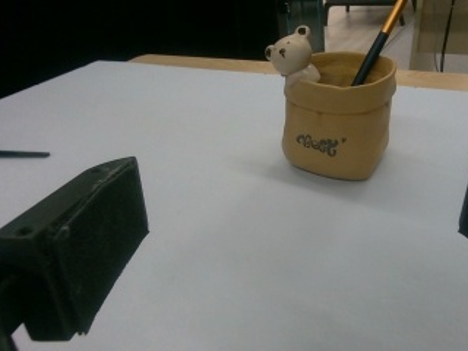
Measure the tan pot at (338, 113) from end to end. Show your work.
Real size ≈ 9.7 cm
Edges: (328, 175), (345, 54)
Size in pixels = √((345 − 328)² + (175 − 54)²) = 122 px
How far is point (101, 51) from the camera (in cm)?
126.4
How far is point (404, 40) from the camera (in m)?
2.568
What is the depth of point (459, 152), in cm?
25.1
